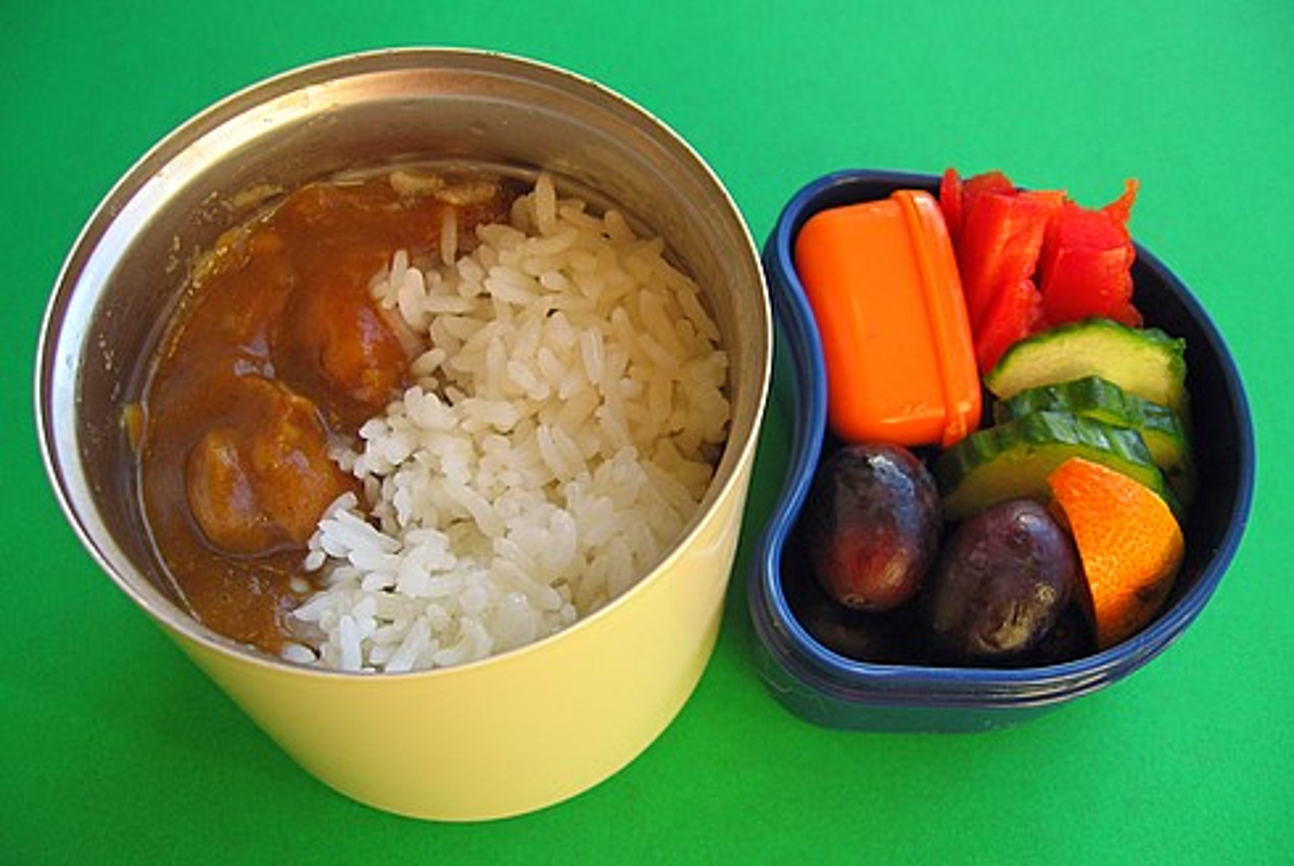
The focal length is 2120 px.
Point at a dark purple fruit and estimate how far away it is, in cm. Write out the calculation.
Position in the image: (872, 526)
Opposite edges: (870, 611), (875, 444)
Apparent size = √((875 - 870)² + (611 - 444)²) = 167 px
Real size ≈ 2.6 cm
Distance = focal length · real size / apparent size = 2120 · 2.6 / 167 = 33.0 cm
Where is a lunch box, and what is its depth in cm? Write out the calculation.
Position in the image: (938, 685)
Opposite edges: (748, 600), (1245, 405)
Apparent size = √((1245 - 748)² + (600 - 405)²) = 534 px
Real size ≈ 8.6 cm
Distance = focal length · real size / apparent size = 2120 · 8.6 / 534 = 34.1 cm
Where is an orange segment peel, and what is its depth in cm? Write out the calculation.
Position in the image: (1118, 545)
Opposite edges: (1089, 460), (1144, 627)
Apparent size = √((1144 - 1089)² + (627 - 460)²) = 176 px
Real size ≈ 2.7 cm
Distance = focal length · real size / apparent size = 2120 · 2.7 / 176 = 32.5 cm
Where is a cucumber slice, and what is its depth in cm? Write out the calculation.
Position in the image: (1036, 460)
Opposite edges: (936, 471), (1147, 450)
Apparent size = √((1147 - 936)² + (471 - 450)²) = 212 px
Real size ≈ 3.4 cm
Distance = focal length · real size / apparent size = 2120 · 3.4 / 212 = 34.0 cm
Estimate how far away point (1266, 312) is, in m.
0.39
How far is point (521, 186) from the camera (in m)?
0.37
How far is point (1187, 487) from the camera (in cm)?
35.2
